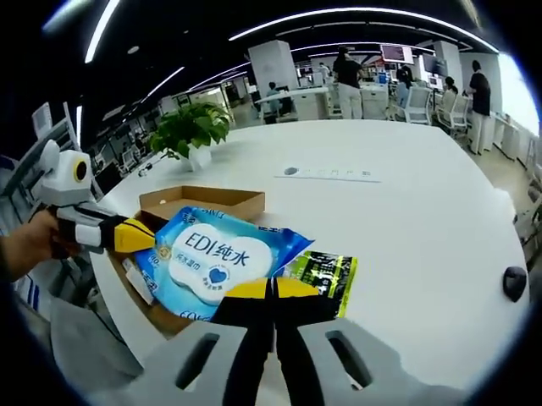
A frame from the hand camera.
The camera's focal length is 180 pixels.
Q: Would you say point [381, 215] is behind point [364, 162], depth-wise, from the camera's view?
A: No
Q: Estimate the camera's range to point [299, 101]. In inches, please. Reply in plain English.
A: About 106.9 in from the camera.
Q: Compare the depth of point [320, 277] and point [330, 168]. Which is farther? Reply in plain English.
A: I think point [330, 168].
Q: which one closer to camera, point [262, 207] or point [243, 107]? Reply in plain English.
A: Point [262, 207] is closest.
